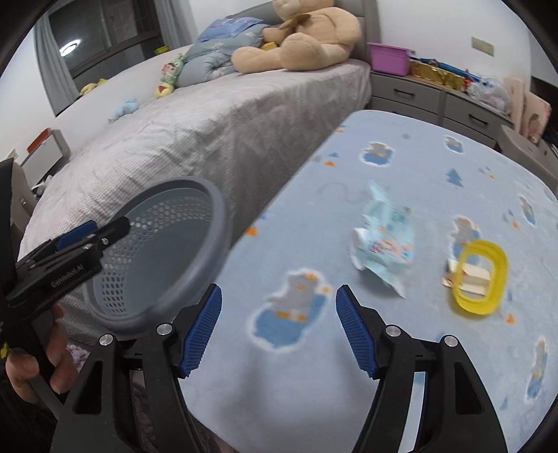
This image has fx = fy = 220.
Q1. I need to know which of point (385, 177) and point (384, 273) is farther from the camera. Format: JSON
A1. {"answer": "point (385, 177)"}

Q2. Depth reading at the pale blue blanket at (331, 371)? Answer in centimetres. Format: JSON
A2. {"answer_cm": 14.7}

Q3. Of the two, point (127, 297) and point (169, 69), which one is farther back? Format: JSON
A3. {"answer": "point (169, 69)"}

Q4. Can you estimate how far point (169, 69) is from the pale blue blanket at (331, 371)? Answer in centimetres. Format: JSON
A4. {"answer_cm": 186.2}

